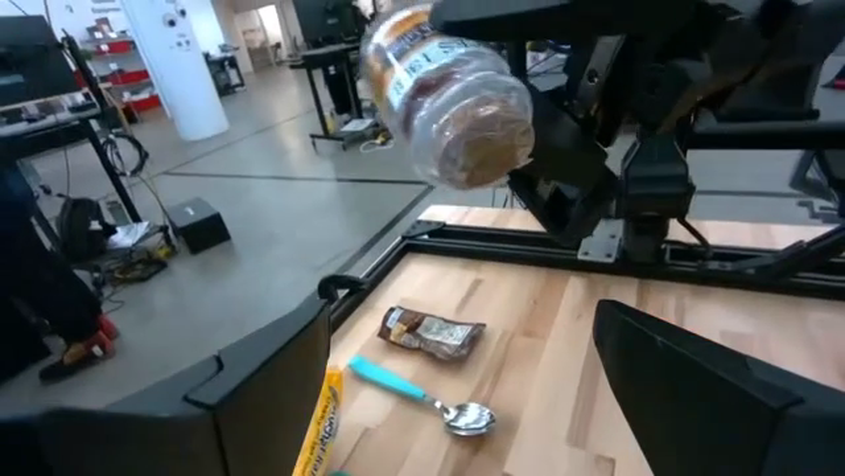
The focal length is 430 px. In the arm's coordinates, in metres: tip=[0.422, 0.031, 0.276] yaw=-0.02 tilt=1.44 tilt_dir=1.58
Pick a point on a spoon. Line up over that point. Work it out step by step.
Spoon: at (468, 418)
Going straight down, the gripper lands: below the image
Error right in the image ≈ -0.015 m
Error up in the image ≈ 0.199 m
Image right, in the arm's axes = (cos(yaw), sin(yaw)) = (cos(-0.02), sin(-0.02)) = (1.000, -0.020)
Image up, in the arm's axes = (-sin(yaw), cos(yaw)) = (0.020, 1.000)
Move = error right * image right + error up * image up = -0.015 * (1.000, -0.020) + 0.199 * (0.020, 1.000) = (-0.011, 0.199) m
New position = tip + move = (0.422, 0.031) + (-0.011, 0.199) = (0.411, 0.230) m
Length of the move = sqrt((-0.011)^2 + 0.199^2) = 0.199 m
Lined up before the move (within 0.02 m)? 0.199 >= 0.02, so no
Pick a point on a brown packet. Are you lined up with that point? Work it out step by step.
Brown packet: at (415, 329)
Going straight down, the gripper lands: below the image
Error right in the image ≈ -0.070 m
Error up in the image ≈ 0.334 m
Image right, in the arm's axes = (cos(yaw), sin(yaw)) = (cos(-0.02), sin(-0.02)) = (1.000, -0.020)
Image up, in the arm's axes = (-sin(yaw), cos(yaw)) = (0.020, 1.000)
Move = error right * image right + error up * image up = -0.070 * (1.000, -0.020) + 0.334 * (0.020, 1.000) = (-0.063, 0.335) m
New position = tip + move = (0.422, 0.031) + (-0.063, 0.335) = (0.359, 0.366) m
Length of the move = sqrt((-0.063)^2 + 0.335^2) = 0.341 m
Lined up (within 0.02 m)? 0.341 >= 0.02, so no
